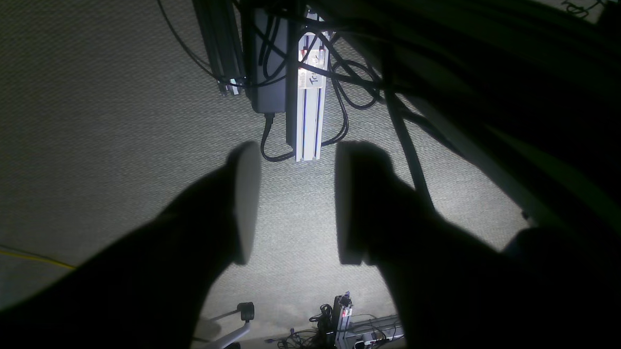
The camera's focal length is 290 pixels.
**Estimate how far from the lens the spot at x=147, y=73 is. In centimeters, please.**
55.5

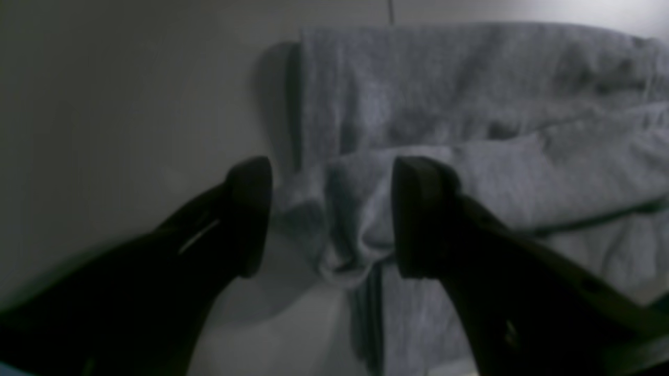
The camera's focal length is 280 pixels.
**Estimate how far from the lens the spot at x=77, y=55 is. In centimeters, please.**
12.8

